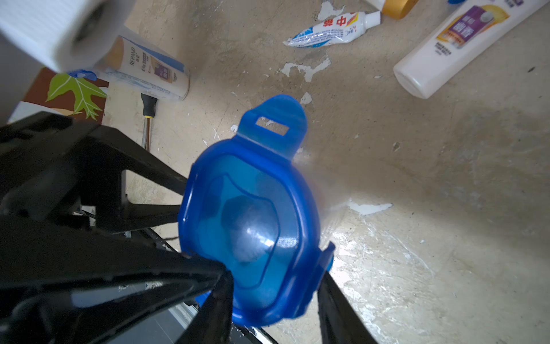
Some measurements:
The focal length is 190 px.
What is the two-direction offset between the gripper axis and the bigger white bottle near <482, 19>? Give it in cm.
The in-plane displacement from the gripper axis to the bigger white bottle near <482, 19> amounts to 15.4 centimetres right and 11.8 centimetres up.

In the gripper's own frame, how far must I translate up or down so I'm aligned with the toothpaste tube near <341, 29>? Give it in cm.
The up/down move of the end effector in its own frame that lines it up with the toothpaste tube near <341, 29> is 12.3 centimetres up.

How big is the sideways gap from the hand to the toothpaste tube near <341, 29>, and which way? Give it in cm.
Just about 7.1 centimetres right.

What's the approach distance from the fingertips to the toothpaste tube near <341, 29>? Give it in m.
Around 0.191 metres to go.

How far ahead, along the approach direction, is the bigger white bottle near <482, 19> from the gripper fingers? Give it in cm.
The bigger white bottle near <482, 19> is 11.5 centimetres ahead.

